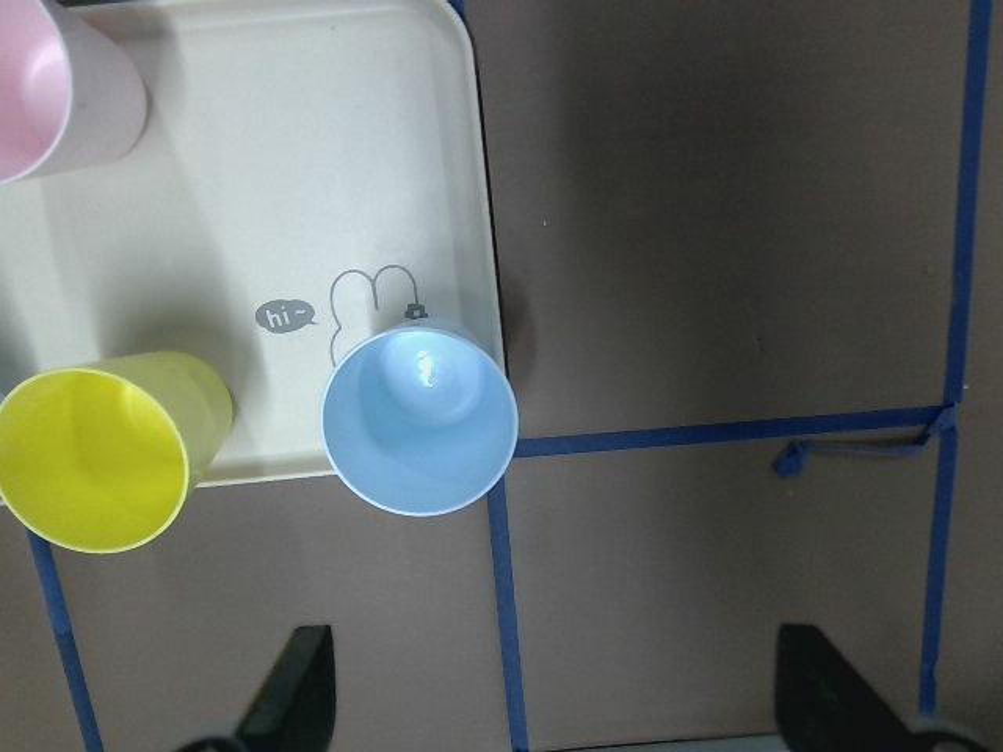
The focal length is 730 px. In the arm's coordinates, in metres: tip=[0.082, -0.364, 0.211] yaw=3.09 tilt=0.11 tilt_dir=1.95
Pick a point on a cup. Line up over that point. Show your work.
Cup: pixel (419, 415)
Going straight down, the gripper lands at: (513, 405)
Gap right in the image ≈ -0.048 m
Gap up in the image ≈ -0.001 m
Image right, in the arm's axes = (cos(yaw), sin(yaw)) = (cos(3.09), sin(3.09)) = (-0.999, 0.052)
Image up, in the arm's axes = (-sin(yaw), cos(yaw)) = (-0.052, -0.999)
Move = gap right * image right + gap up * image up = -0.048 * (-0.999, 0.052) + (-0.001) * (-0.052, -0.999) = (0.048, -0.001) m
Target = tip + move = (0.082, -0.364) + (0.048, -0.001) = (0.130, -0.365) m
Distance to move = sqrt(0.048^2 + (-0.001)^2) = 0.048 m
Lined up before the move (within 0.02 m)? 0.048 >= 0.02, so no
